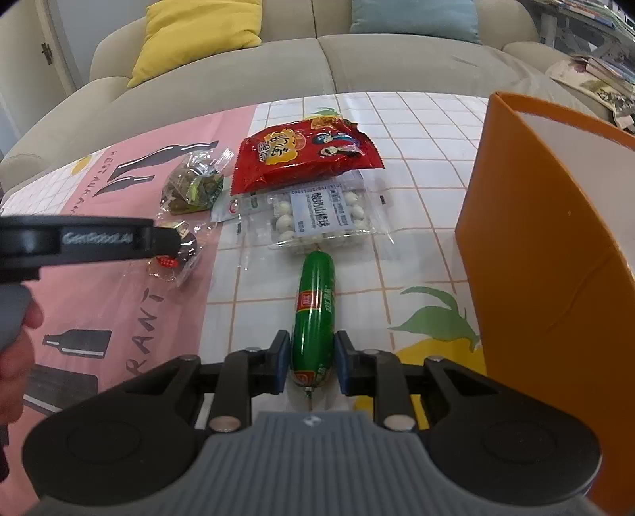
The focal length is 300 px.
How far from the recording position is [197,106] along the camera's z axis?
0.44 m

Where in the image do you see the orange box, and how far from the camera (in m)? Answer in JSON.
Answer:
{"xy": [551, 246], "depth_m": 0.087}

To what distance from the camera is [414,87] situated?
0.41 m

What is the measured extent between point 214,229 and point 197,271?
0.04 m

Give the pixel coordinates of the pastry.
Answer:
[174, 261]

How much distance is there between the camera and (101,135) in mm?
467

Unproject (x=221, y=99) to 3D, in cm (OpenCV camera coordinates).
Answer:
(-16.2, -29.6, 44.1)

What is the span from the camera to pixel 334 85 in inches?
17.96

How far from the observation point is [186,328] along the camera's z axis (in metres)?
0.18

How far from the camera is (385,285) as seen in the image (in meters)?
0.19

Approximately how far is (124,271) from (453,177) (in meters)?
0.31

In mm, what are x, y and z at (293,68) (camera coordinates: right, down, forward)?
(-42, -405, 504)

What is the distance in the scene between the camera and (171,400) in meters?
0.06

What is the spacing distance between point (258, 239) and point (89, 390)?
6.91 inches

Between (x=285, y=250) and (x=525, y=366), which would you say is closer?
(x=525, y=366)

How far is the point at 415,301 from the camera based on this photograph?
17.7 centimetres

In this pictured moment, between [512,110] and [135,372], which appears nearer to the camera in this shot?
[512,110]

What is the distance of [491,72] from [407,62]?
192mm

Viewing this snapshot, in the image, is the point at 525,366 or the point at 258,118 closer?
the point at 525,366

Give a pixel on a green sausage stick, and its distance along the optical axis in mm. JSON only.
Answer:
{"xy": [315, 310], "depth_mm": 142}
